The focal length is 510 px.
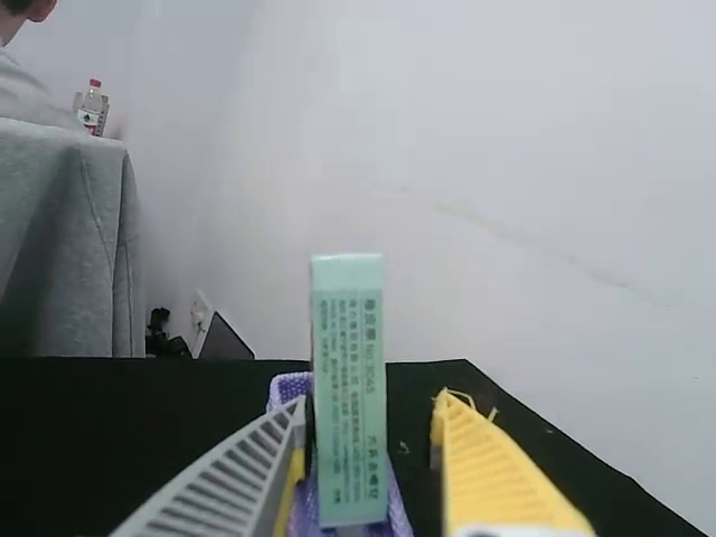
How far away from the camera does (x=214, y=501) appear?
0.328ft

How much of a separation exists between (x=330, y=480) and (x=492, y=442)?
0.042 meters

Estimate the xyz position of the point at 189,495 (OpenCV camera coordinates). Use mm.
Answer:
(-30, 45, 99)

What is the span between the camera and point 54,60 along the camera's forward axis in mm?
1387

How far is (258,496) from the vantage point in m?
0.104

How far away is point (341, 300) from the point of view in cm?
13.7

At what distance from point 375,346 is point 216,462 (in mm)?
50

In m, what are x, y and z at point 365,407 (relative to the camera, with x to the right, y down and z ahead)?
(0.005, 0.038, 0.136)

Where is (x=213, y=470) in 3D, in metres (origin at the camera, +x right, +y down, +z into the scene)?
(-0.028, 0.043, 0.108)

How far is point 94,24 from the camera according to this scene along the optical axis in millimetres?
1411

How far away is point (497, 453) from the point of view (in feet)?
0.392

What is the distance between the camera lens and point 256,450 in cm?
11.5

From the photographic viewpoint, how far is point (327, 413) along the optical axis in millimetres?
132

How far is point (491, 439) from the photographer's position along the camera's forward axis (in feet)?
0.412
